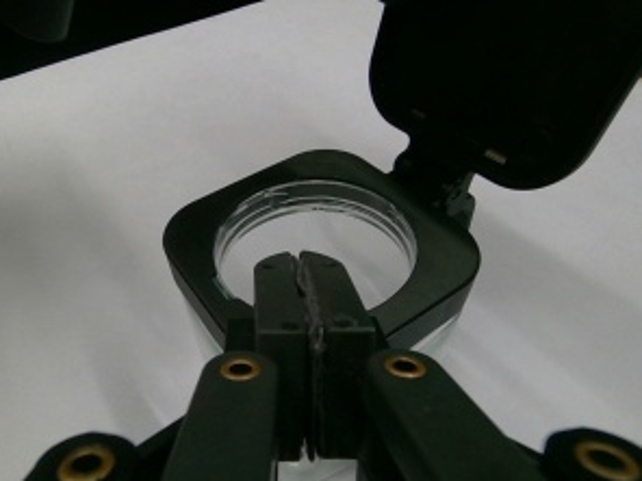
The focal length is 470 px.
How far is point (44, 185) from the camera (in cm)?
30.4
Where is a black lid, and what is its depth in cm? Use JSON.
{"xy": [506, 74], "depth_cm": 12.1}
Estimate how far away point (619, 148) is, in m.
0.280
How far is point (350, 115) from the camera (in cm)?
33.1
